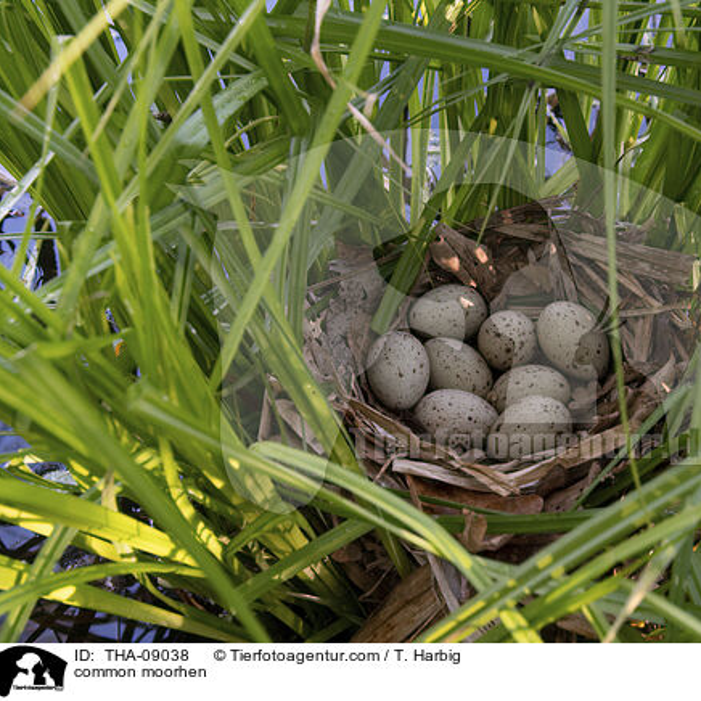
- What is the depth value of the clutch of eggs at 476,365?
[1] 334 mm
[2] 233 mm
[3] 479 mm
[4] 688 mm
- [3] 479 mm
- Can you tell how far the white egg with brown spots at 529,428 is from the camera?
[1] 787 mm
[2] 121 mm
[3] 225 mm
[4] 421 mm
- [4] 421 mm
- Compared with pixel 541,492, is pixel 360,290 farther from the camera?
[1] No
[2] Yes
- [2] Yes
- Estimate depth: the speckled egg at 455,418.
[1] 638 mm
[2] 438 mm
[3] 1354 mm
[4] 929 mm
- [2] 438 mm
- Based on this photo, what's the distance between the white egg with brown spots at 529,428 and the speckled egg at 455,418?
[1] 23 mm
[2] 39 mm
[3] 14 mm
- [2] 39 mm
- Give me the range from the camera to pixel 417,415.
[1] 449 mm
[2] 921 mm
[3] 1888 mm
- [1] 449 mm
